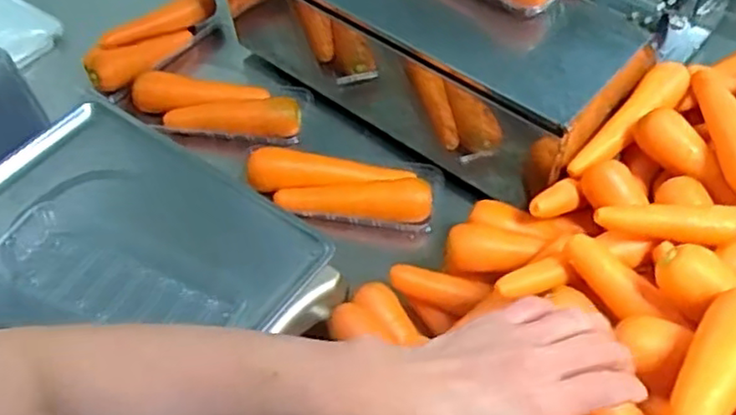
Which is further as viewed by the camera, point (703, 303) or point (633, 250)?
point (633, 250)

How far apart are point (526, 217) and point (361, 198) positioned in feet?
0.60

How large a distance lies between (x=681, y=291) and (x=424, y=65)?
1.074 feet

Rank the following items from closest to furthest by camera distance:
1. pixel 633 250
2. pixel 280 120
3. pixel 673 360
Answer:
pixel 673 360 → pixel 633 250 → pixel 280 120

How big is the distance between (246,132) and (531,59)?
34.1 centimetres

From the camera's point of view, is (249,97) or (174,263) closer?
(174,263)

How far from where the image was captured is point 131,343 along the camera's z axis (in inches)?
15.24

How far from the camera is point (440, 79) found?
0.66 meters

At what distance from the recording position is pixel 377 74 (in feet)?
2.77

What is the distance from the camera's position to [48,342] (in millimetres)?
381

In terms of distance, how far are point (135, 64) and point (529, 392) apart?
700mm

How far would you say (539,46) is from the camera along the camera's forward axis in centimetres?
69.9

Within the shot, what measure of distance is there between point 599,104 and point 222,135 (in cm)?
43.1

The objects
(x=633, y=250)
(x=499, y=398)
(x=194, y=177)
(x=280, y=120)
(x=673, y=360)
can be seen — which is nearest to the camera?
(x=499, y=398)

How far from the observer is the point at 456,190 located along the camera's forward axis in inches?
30.44

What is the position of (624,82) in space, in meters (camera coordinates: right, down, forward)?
(0.262, -0.128, 0.684)

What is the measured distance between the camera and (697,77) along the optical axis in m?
0.71

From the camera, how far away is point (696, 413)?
0.39 meters

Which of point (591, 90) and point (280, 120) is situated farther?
point (280, 120)

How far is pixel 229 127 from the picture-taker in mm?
808

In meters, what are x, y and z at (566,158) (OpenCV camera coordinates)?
(0.196, -0.048, 0.660)

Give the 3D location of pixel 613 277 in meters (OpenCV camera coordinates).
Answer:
(0.195, 0.055, 0.531)

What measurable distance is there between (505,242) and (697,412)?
258 mm
